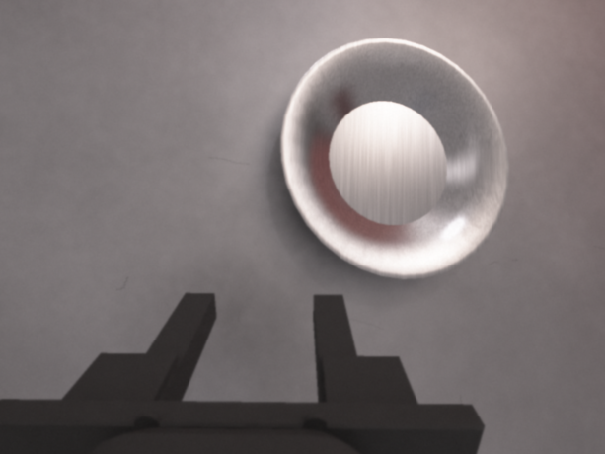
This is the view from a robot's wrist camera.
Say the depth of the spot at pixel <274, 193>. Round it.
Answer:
18 centimetres
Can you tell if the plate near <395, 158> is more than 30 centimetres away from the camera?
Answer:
no
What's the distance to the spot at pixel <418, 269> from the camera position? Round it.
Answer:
17 centimetres
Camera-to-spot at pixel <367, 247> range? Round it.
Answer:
17 centimetres
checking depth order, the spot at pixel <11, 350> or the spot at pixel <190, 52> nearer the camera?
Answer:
the spot at pixel <11, 350>
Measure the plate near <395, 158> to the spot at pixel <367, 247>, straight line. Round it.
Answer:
6 centimetres
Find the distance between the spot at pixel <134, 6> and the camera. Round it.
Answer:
18 centimetres
